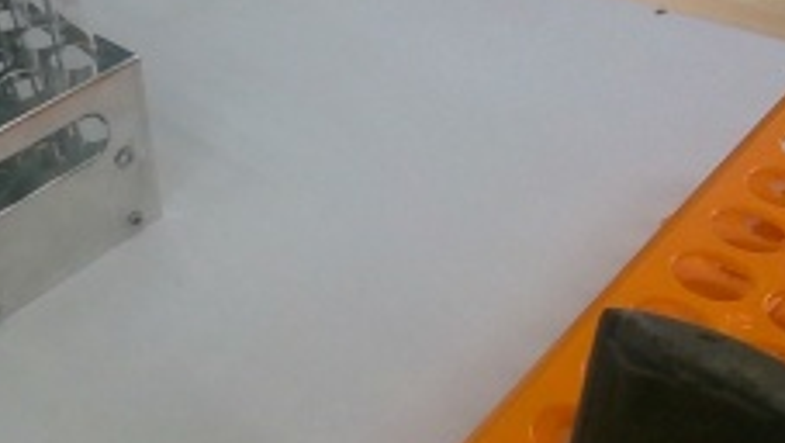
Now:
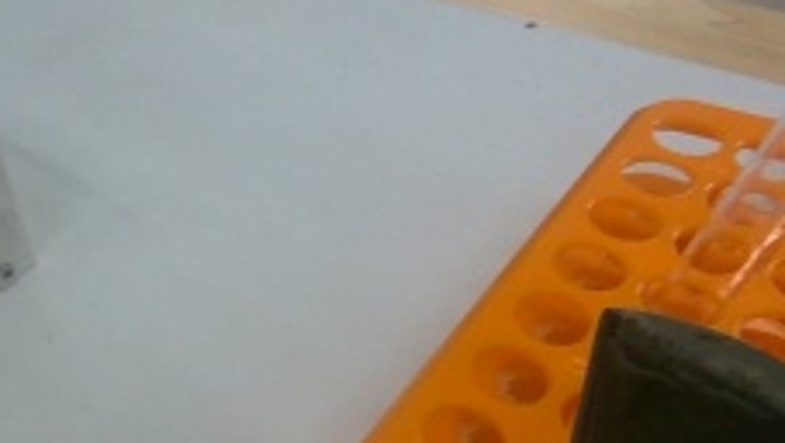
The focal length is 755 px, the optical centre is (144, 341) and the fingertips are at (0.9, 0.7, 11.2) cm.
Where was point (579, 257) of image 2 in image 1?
[737, 223]
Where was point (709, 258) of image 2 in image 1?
out of view
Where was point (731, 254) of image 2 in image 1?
out of view
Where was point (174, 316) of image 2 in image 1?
[301, 269]
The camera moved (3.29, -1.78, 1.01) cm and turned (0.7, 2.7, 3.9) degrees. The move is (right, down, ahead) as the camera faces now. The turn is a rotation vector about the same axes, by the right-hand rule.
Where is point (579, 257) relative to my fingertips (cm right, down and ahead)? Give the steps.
Same point in image 1: (737, 223)
Lens distortion: small
With the camera's turn undone = (737, 223) rotated by (-0.7, -2.7, -3.9) degrees = (672, 199)
Disparity in x = 672 - 579 = 93 px
Pixels from centre = 672 - 144 = 528 px
Depth = (focal length * move right - pixels from centre * move ahead) / disparity = (755 * 3.29 - 528 * 1.01) / 93 = (2483.95 - 533.28) / 93 = 1950.67 / 93 = 21.0 cm
Right of the camera = (x - centre x) * depth / focal length = (579 - 144) * 21.0 / 755 = 12.1 cm
Down from the camera = (y - centre y) * depth / focal length = (257 - 341) * 21.0 / 755 = -2.3 cm
From the fingertips = (right, down, depth) - fingertips = (12.1, -2.3, 21.0) - (0.9, 0.7, 11.2) = (11.2, -3.0, 9.8) cm
Between the fingers? no
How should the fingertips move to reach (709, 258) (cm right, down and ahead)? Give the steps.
Same point in image 1: out of view, so can't triangulate
Estimated depth ~ 18.5 cm
Right of the camera ~ 14.0 cm
Down from the camera ~ -2.1 cm
From the fingertips = (right, down, depth) - fingertips = (14.0, -2.1, 18.5) - (0.9, 0.7, 11.2) = (13.1, -2.8, 7.3) cm
Between the fingers? no
